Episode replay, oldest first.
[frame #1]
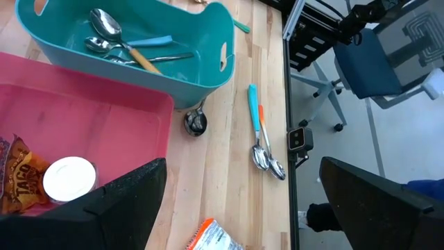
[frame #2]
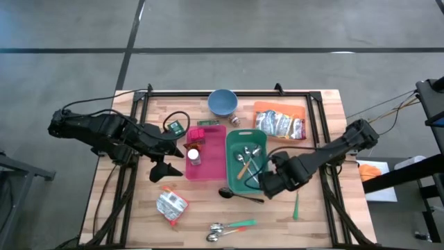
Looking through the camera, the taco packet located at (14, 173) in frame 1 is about 209 millimeters away.
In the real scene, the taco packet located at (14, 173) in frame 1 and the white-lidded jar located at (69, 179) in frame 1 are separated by 47 millimeters, point to point.
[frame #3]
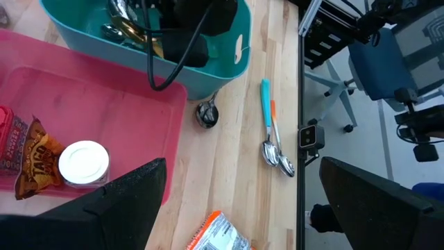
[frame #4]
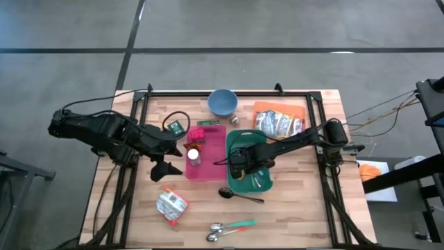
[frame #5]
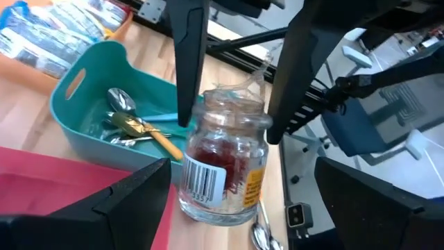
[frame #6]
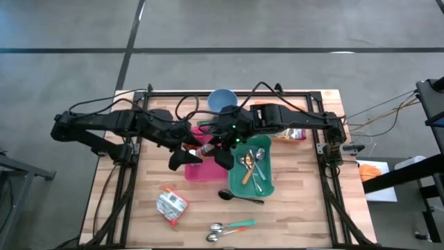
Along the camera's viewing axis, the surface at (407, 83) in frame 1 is 1519 millimeters out.
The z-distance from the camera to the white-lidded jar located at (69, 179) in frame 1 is 219 millimeters.
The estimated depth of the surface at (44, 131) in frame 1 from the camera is 319 millimeters.
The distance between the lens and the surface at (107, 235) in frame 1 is 62 millimeters.
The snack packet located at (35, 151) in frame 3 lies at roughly 218 millimeters from the camera.
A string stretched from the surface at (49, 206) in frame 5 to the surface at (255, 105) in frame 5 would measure 357 millimeters.
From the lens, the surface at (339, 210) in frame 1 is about 92 millimeters away.
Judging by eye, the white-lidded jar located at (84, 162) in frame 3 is 222 millimeters from the camera.
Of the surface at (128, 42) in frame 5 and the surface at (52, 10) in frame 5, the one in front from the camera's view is the surface at (52, 10) in frame 5.
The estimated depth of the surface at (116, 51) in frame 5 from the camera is 383 millimeters.
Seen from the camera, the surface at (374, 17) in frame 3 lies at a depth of 676 millimeters.
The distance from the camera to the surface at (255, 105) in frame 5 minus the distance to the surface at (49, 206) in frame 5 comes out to -213 millimeters.
